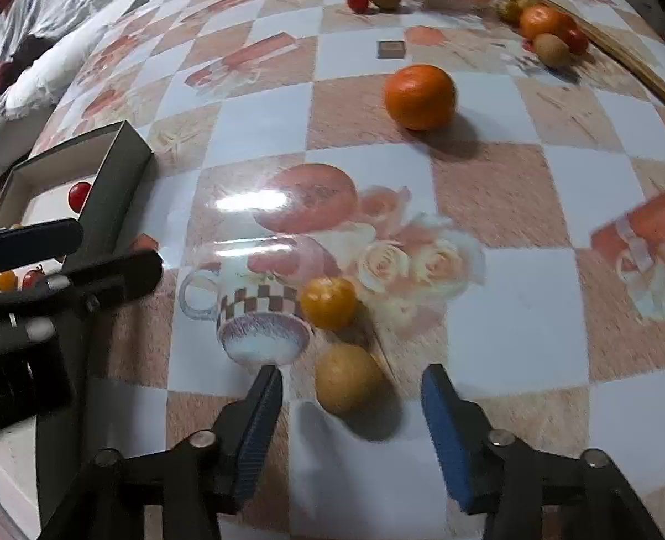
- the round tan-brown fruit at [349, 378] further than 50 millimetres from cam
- yes
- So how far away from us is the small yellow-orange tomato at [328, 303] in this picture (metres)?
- That's 0.126 metres.
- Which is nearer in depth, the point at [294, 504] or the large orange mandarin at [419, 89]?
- The point at [294, 504] is closest.
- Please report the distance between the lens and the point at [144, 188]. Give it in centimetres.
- The point at [144, 188] sits about 19.8 centimetres away.
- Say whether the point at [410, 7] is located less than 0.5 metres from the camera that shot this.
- yes
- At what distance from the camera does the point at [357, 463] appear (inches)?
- About 4.7 inches.
